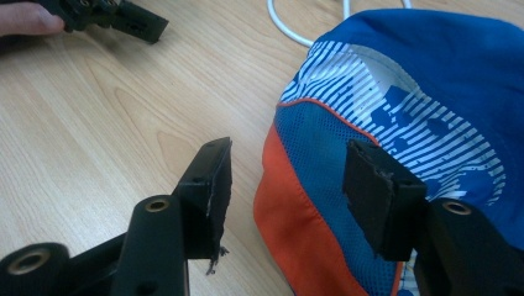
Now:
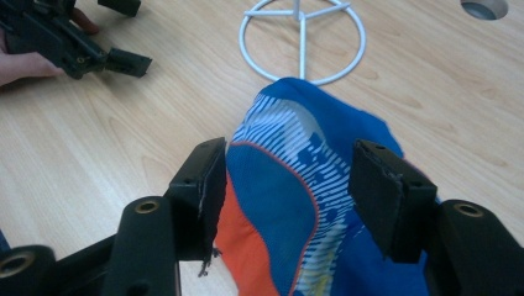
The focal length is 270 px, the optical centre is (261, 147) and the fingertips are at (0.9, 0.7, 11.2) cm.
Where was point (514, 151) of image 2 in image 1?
out of view
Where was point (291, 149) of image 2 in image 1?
[361, 109]
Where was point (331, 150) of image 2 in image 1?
[426, 101]
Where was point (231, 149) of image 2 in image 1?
[281, 111]
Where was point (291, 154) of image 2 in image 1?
[361, 115]
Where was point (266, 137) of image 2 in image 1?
[330, 93]
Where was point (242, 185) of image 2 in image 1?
[300, 154]
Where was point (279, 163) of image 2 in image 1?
[348, 125]
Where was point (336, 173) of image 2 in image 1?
[428, 134]
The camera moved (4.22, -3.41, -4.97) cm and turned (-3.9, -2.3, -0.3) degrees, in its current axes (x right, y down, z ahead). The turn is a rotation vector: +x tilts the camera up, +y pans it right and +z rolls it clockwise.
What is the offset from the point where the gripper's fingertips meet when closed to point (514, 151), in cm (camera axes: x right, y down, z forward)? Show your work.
Same point in image 1: out of view, so can't triangulate
Estimated depth ≈ 23.7 cm
Right of the camera ≈ 22.5 cm
Down from the camera ≈ 0.3 cm
Offset = (right, down, depth) − fingertips = (22.5, 0.3, 23.7) − (0.9, 0.7, 11.2) = (21.6, -0.4, 12.5) cm
Would the fingertips close on that exact spot? no
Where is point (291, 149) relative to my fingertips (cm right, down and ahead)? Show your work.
Same point in image 1: (361, 109)
Lens distortion: small
Corrected for the turn = (361, 109) rotated by (3.9, 2.3, 0.3) degrees = (375, 90)
Parallax in x = 375 − 291 = 84 px
Pixels from centre = 375 − 261 = 114 px
Depth = (focal length × move right − pixels from centre × move ahead) ÷ parallax = (270 × 4.22 − 114 × (-4.97)) ÷ 84 = (1139.4 − (-566.58)) ÷ 84 = 1705.98 ÷ 84 = 20.3 cm
Right of the camera = (x − centre x) × depth ÷ focal length = (291 − 261) × 20.3 ÷ 270 = 2.3 cm
Down from the camera = (y − centre y) × depth ÷ focal length = (149 − 147) × 20.3 ÷ 270 = 0.2 cm
Offset = (right, down, depth) − fingertips = (2.3, 0.2, 20.3) − (0.9, 0.7, 11.2) = (1.4, -0.5, 9.1) cm
Would the fingertips close on that exact spot? no
